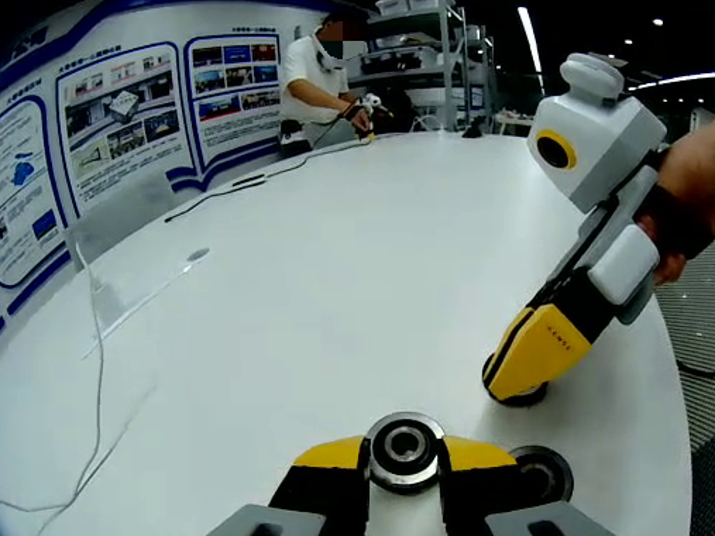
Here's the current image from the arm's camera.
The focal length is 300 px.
viewer distance to pixel column 255, row 363 - 0.217 metres.
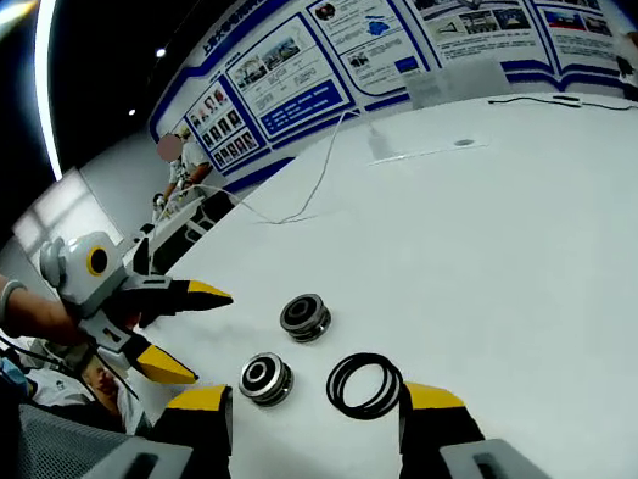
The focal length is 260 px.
viewer distance to pixel column 468, row 193 - 0.277 metres.
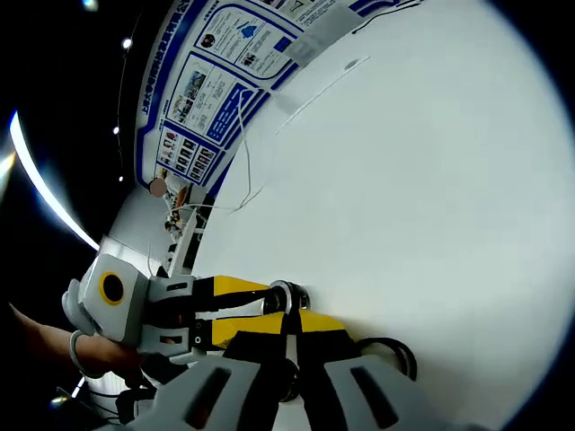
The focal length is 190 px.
viewer distance to pixel column 330, row 324 - 0.088 metres.
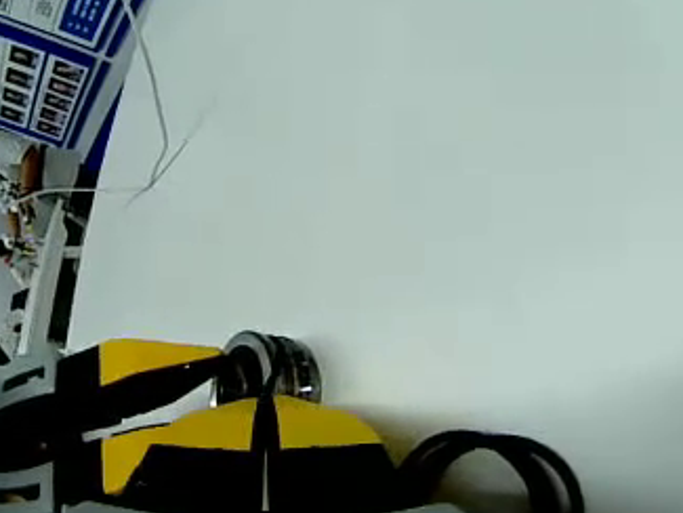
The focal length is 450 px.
viewer distance to pixel column 381, row 265 - 0.135 metres.
